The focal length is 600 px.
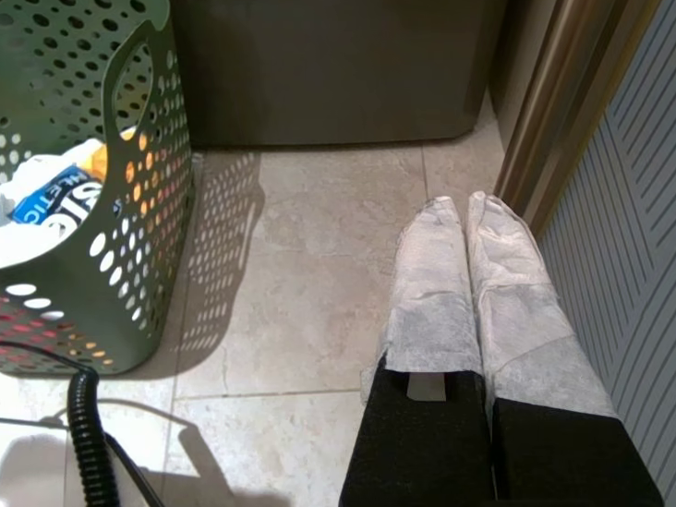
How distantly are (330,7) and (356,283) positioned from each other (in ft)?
1.16

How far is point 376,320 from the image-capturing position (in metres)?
0.78

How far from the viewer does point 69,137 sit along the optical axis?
2.816ft

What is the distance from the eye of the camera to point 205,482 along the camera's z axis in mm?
676

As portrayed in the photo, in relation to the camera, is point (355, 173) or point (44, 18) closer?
point (44, 18)

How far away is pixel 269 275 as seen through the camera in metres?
0.82

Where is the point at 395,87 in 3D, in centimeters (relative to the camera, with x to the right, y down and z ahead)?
(8.1, -23.3, 82.0)

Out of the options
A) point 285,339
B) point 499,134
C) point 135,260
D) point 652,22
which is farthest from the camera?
point 499,134

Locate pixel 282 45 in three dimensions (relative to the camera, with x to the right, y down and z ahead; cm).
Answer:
(-6.9, -26.3, 75.6)

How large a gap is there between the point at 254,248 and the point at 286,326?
12.8 centimetres

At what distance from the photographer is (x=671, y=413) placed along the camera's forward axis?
0.31m

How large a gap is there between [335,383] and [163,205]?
292 mm

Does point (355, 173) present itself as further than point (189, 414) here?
Yes

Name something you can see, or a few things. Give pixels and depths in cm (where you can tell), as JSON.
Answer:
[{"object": "coiled black cable", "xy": [88, 458]}, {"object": "basket", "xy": [5, 22], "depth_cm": 72.9}]

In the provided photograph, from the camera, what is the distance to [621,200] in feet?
1.17

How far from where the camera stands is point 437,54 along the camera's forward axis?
774 millimetres

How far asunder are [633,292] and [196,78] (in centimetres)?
64.2

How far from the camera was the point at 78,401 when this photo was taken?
1.562ft
